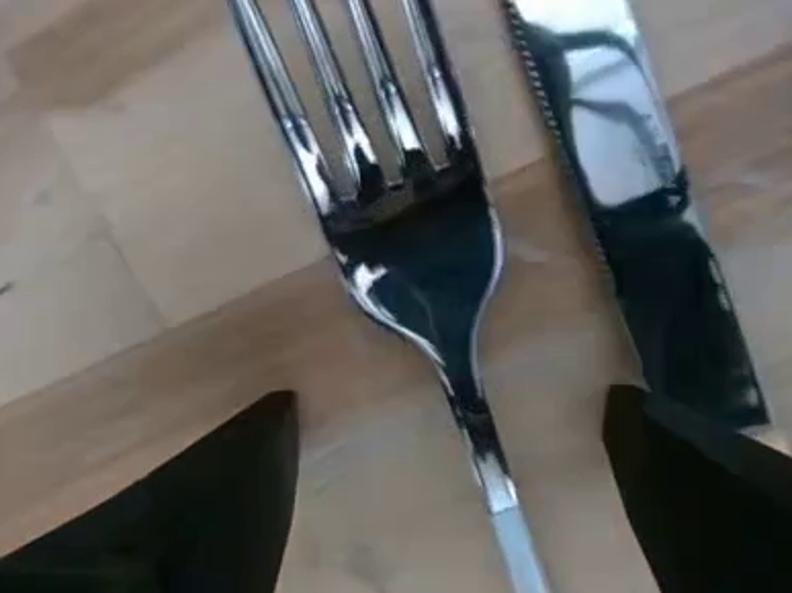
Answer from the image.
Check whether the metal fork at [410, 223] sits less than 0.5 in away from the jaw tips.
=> no
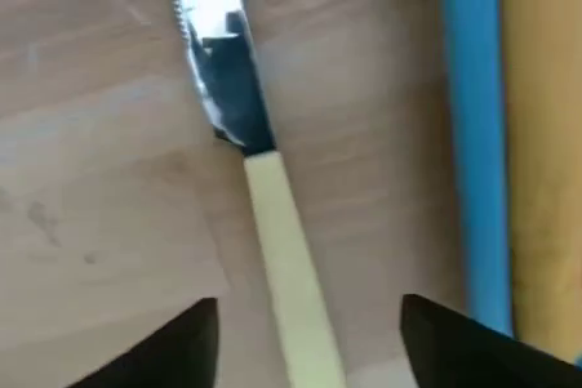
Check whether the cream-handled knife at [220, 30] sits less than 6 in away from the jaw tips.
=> yes
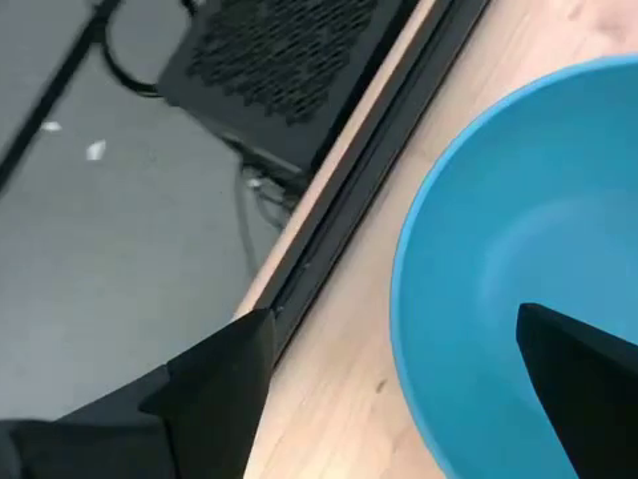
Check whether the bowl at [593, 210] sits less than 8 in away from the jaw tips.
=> yes
